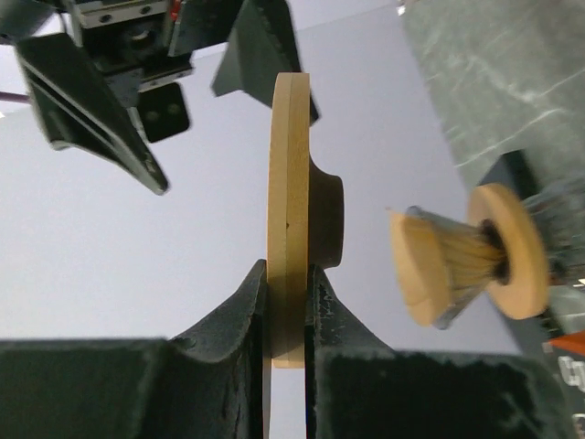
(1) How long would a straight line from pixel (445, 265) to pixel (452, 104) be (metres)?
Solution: 0.429 m
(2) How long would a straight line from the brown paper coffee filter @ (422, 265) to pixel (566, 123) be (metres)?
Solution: 0.215 m
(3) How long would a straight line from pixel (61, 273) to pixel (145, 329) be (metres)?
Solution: 0.201 m
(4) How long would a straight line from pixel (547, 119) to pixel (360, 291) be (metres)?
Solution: 0.380 m
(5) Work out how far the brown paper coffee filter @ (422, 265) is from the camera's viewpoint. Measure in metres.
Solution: 0.296 m
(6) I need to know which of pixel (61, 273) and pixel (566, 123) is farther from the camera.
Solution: pixel (61, 273)
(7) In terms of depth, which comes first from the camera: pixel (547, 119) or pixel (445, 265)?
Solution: pixel (445, 265)
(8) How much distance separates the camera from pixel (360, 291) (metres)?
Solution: 0.660 m
